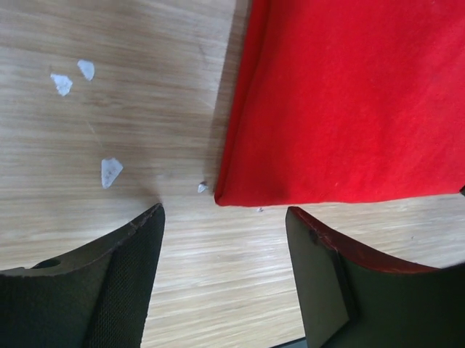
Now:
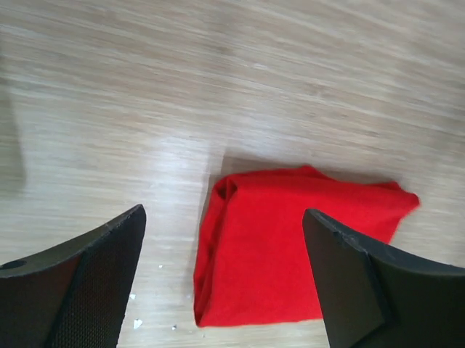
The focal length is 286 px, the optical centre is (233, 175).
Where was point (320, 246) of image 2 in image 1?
on the gripper
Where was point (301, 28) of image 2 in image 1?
out of view
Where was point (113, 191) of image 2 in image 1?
out of view
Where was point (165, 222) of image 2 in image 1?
out of view
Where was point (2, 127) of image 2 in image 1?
out of view
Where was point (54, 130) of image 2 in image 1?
out of view
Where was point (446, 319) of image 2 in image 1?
on the gripper
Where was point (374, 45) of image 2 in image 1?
out of view
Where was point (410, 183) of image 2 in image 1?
out of view
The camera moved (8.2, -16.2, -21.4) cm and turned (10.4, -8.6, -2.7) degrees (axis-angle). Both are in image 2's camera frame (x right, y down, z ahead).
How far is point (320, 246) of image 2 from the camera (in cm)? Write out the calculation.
Match in image 1: it moves with the camera, so can't triangulate
Depth: about 12.3 cm
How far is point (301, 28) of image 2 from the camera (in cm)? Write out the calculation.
Match in image 1: out of view, so can't triangulate
Depth: about 25.6 cm
